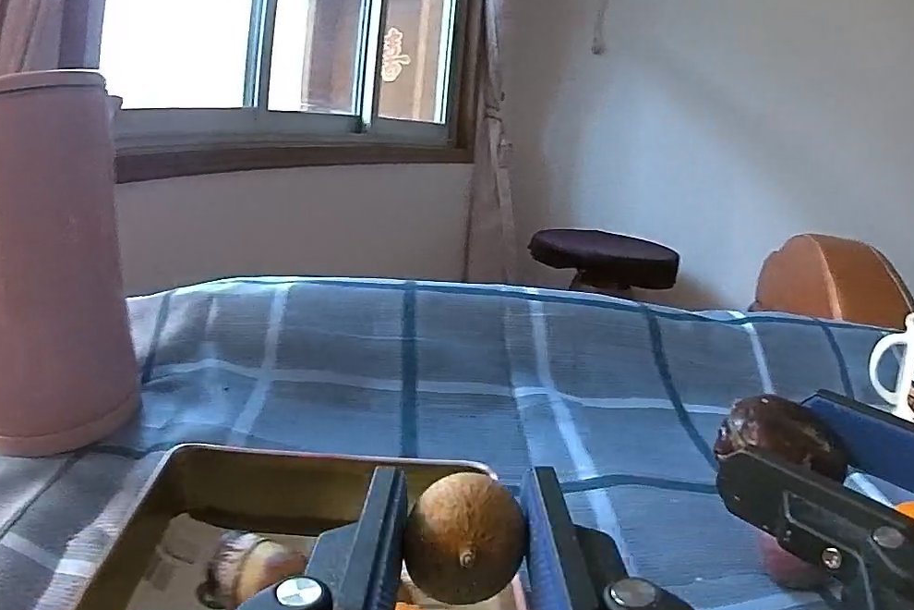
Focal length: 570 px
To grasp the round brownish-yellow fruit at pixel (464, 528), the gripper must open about 24mm.
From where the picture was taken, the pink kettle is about 268mm away.
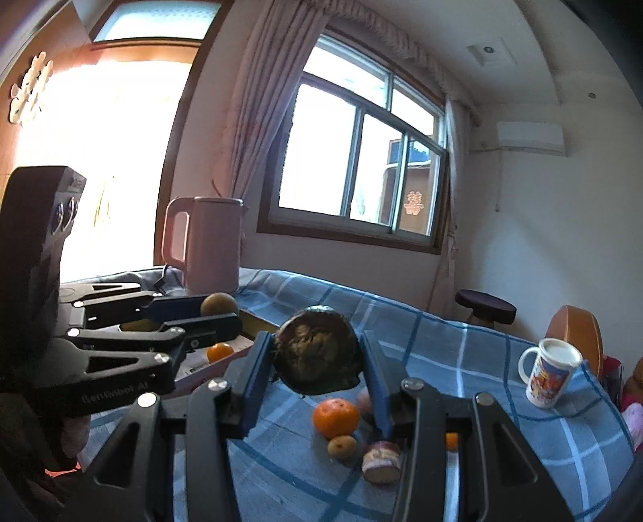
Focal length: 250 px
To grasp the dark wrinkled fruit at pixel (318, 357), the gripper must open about 39mm.
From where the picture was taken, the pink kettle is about 506mm away.
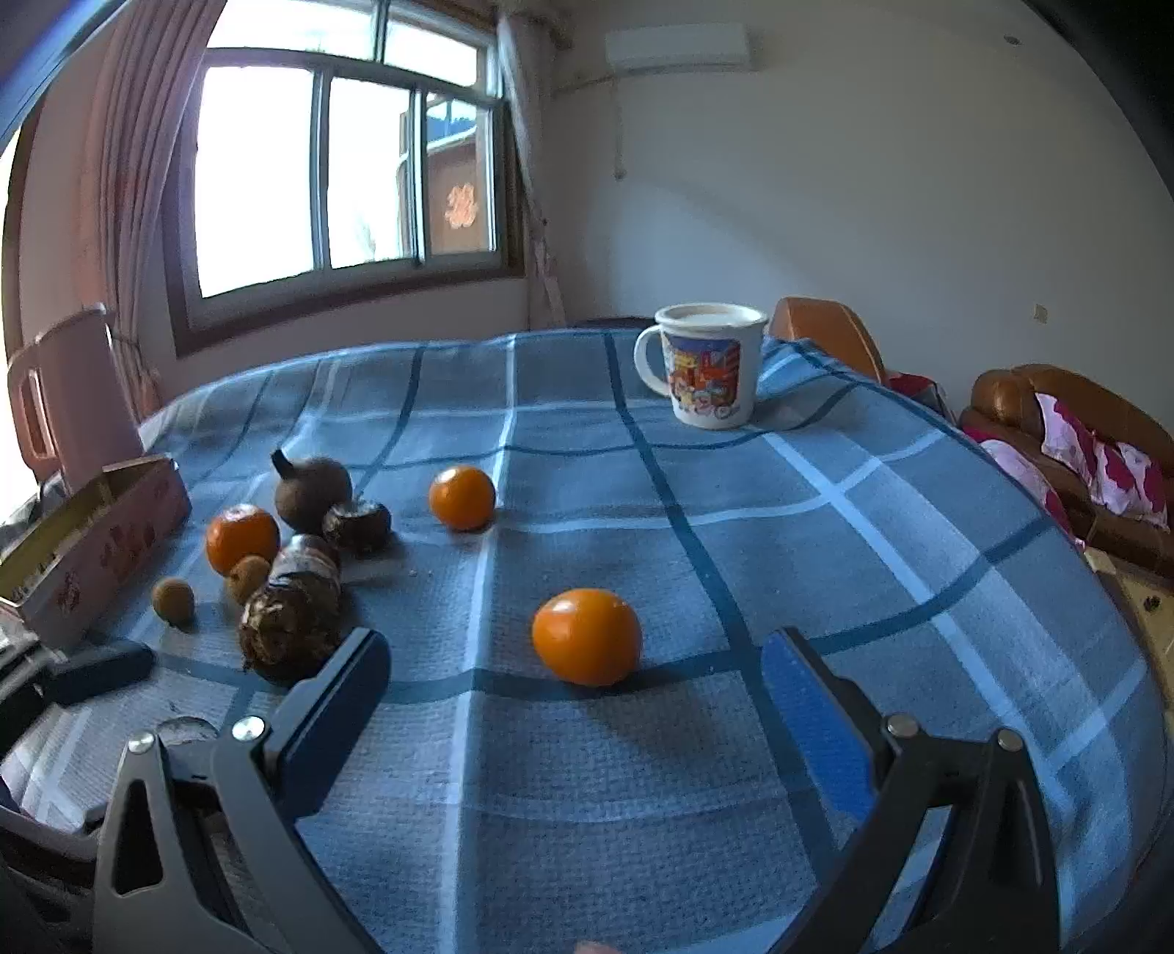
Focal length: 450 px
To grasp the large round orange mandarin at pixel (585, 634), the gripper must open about 37mm.
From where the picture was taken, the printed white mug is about 326mm away.
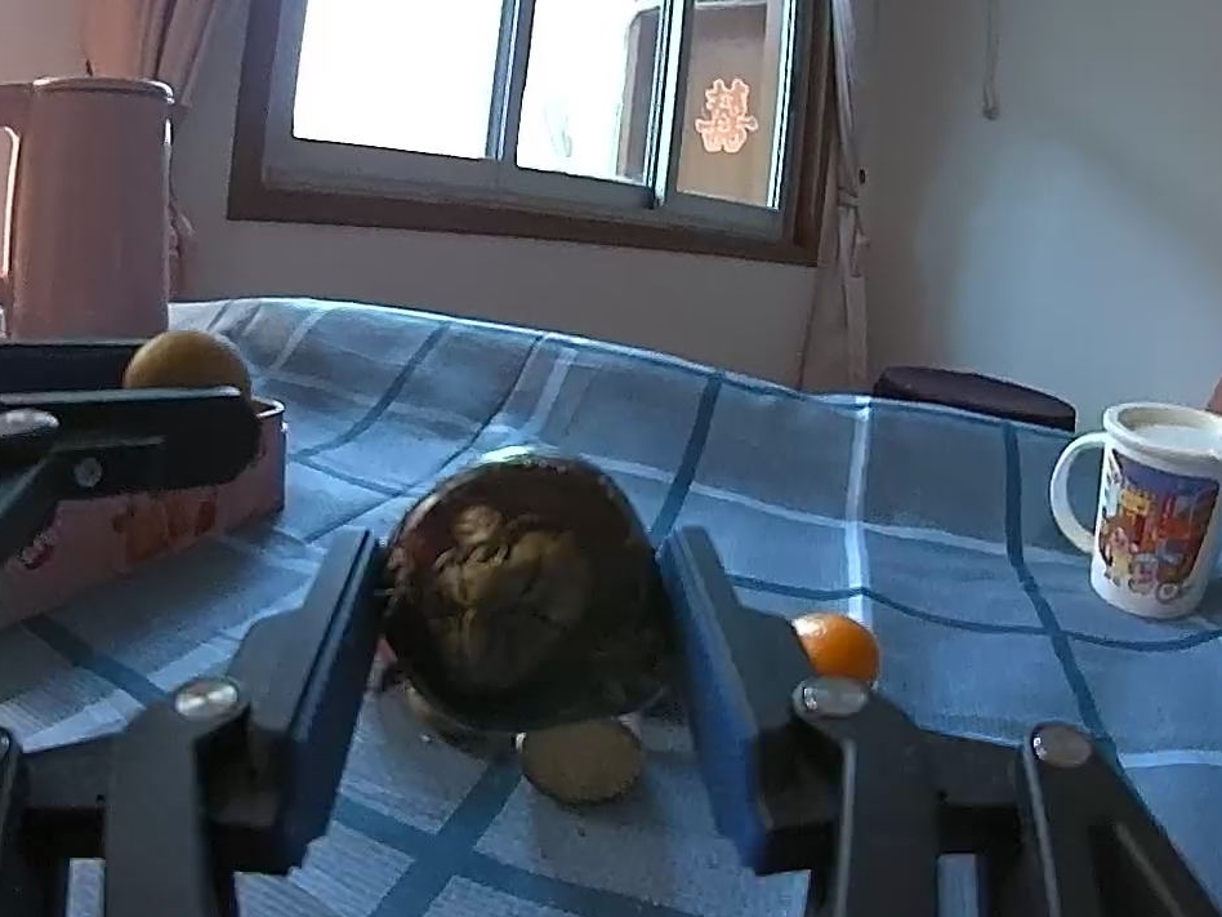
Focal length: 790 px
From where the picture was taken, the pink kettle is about 512mm away.
